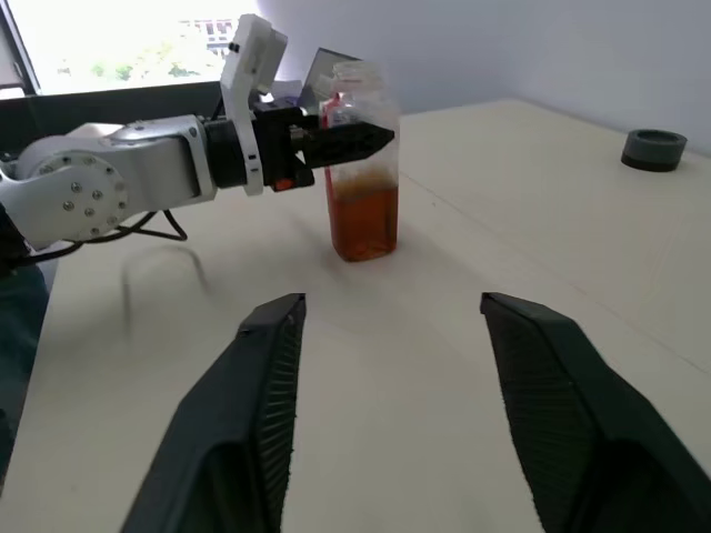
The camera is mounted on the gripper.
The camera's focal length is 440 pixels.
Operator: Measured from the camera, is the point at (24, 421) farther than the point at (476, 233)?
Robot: no
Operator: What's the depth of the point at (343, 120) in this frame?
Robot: 31.9 cm.
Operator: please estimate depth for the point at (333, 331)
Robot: I'd estimate 29.8 cm.
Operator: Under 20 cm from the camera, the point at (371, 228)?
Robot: no
